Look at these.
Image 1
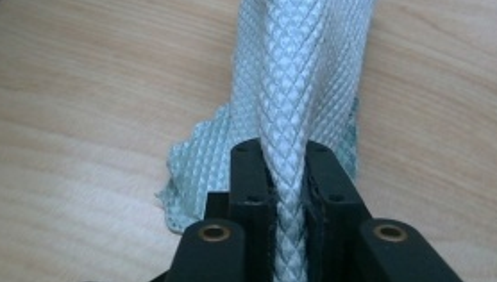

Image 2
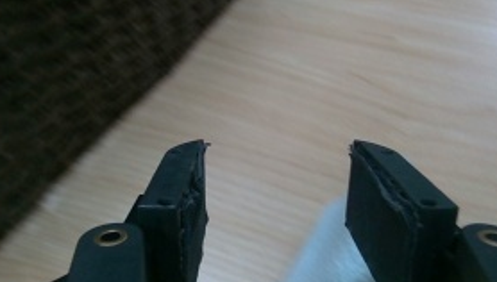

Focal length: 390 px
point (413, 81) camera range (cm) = 28.1
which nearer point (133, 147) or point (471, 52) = point (133, 147)
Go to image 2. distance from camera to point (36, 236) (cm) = 19.8
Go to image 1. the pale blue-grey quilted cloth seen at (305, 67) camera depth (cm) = 9.3
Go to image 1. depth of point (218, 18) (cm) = 16.8
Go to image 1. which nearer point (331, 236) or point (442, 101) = point (331, 236)
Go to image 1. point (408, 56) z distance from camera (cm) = 15.9
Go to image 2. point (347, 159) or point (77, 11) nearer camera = point (77, 11)
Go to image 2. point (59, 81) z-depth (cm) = 19.9
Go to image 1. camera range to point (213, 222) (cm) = 7.2
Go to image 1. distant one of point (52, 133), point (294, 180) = point (52, 133)
